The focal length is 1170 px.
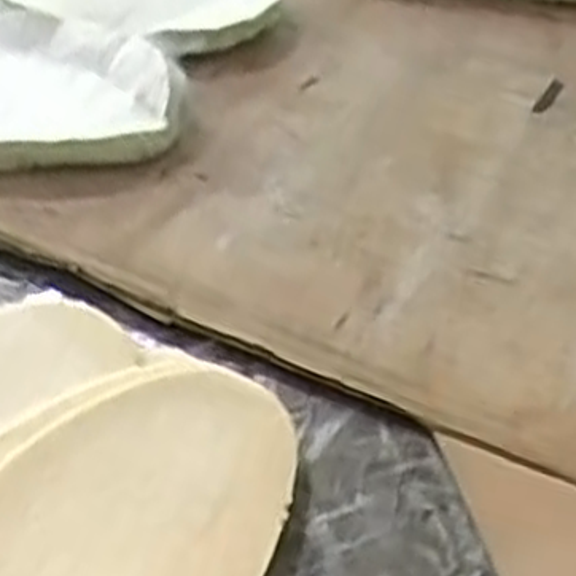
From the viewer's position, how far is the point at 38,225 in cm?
50.3

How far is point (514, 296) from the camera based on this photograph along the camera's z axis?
47.8 cm

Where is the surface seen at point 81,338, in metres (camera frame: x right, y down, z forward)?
(-0.080, 0.020, 0.452)

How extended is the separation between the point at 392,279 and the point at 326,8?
197 mm

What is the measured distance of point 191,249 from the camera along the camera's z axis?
1.618ft

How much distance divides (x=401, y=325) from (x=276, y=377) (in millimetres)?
54

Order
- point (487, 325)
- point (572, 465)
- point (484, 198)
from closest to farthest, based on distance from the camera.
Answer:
point (572, 465)
point (487, 325)
point (484, 198)

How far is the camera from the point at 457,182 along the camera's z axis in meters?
0.525

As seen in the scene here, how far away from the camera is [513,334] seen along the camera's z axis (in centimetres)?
46.5

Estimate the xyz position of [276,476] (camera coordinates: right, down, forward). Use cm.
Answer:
(-0.4, 6.7, 41.8)

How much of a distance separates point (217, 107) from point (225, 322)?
135 mm

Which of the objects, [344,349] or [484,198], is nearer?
[344,349]

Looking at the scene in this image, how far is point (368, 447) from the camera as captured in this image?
1.432 ft

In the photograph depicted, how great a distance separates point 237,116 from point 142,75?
5.1 centimetres

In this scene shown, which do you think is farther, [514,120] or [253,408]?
[514,120]

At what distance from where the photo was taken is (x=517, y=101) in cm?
56.4

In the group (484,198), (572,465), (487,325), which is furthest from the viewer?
(484,198)

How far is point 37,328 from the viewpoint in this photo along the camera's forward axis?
0.448 m

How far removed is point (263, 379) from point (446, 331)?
0.075 m

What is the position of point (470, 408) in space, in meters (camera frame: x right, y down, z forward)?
(0.067, 0.044, 0.438)

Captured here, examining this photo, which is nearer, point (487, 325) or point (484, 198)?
point (487, 325)

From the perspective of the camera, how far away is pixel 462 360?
45.3 centimetres

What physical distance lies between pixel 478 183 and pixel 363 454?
0.494ft
